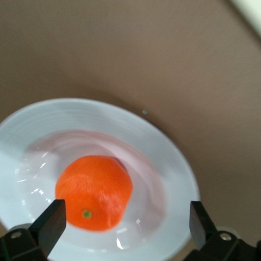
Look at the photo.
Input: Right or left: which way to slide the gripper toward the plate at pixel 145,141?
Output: right
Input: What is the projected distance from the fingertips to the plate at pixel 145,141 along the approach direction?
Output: approx. 2.2 centimeters
